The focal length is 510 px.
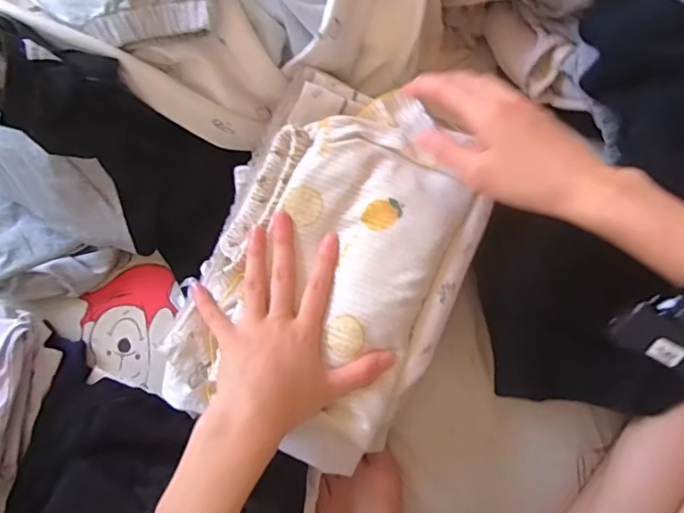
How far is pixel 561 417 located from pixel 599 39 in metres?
0.35

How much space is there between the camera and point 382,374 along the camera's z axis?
1.270 feet

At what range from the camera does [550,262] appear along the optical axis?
458 mm

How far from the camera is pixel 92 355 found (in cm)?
48.8

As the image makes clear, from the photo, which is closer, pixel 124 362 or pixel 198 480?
pixel 198 480

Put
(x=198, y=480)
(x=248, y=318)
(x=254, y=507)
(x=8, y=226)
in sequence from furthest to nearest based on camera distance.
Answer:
(x=8, y=226) → (x=248, y=318) → (x=254, y=507) → (x=198, y=480)

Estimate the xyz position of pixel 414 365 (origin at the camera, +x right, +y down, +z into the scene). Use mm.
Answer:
(57, 85, 397)

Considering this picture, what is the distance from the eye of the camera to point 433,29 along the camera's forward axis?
51.1cm

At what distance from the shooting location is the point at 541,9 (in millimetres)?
485

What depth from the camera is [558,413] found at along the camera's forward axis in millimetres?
492

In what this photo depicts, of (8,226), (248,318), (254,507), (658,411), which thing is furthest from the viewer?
(8,226)

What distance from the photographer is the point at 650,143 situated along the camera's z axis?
0.44 metres

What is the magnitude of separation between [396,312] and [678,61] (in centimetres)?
31.2

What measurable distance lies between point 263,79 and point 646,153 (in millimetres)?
345

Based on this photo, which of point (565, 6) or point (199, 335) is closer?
point (199, 335)

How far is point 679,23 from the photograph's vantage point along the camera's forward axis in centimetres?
42.6

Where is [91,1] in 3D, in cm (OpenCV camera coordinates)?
(-19.0, -19.4, 38.5)

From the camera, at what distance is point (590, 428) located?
49.0 cm

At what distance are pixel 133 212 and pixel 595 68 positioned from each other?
0.44 meters

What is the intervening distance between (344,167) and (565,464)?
357 mm

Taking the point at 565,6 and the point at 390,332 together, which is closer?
the point at 390,332

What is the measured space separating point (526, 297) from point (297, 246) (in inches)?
8.68

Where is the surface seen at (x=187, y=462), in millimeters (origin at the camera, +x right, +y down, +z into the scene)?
(-90, 120, 296)
